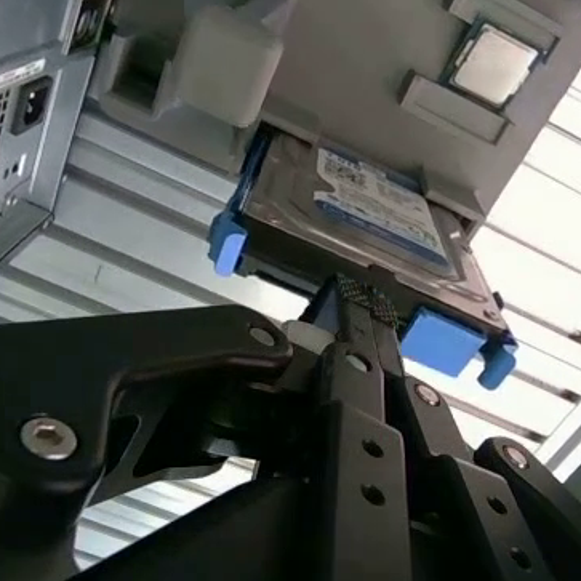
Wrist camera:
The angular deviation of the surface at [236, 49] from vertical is 87°.
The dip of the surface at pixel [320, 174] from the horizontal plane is 90°.
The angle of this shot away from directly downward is 27°.
